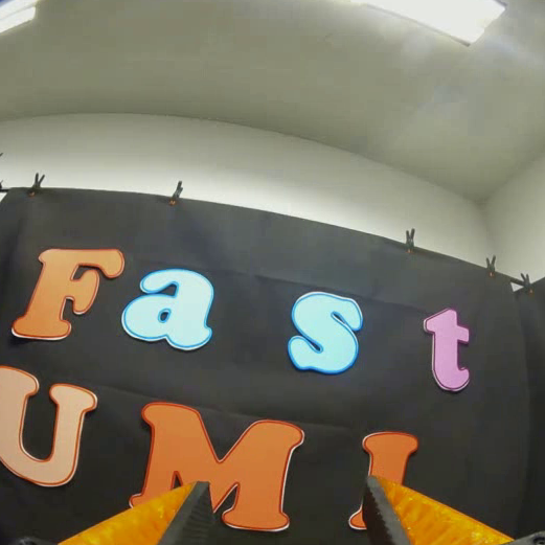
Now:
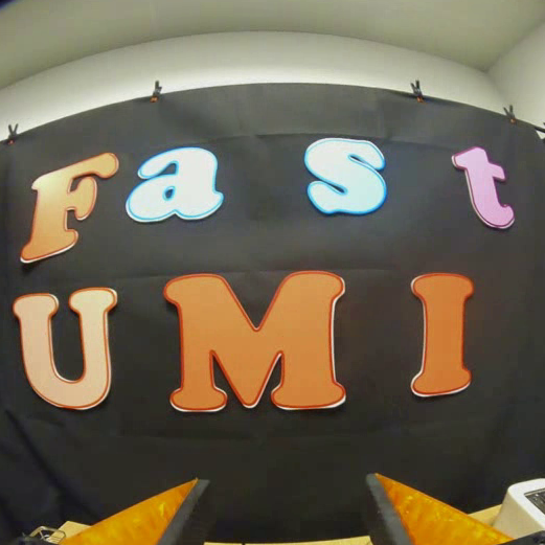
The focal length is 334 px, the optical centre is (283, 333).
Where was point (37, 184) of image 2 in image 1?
[44, 256]
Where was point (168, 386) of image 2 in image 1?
[130, 490]
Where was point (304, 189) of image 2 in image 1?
[285, 342]
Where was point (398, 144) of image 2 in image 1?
[378, 304]
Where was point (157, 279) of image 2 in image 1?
[137, 397]
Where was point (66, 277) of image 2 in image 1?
[52, 365]
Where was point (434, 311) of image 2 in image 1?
[379, 463]
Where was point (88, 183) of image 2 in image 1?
[92, 277]
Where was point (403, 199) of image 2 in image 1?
[370, 361]
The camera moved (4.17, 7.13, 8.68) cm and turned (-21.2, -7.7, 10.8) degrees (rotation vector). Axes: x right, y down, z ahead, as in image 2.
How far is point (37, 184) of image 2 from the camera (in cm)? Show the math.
Match in image 1: (44, 256)
Lens distortion: too large to triangulate
Estimated depth ≈ 64.5 cm
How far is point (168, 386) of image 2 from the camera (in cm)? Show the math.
Match in image 1: (130, 490)
Lens distortion: too large to triangulate
Estimated depth ≈ 66.4 cm
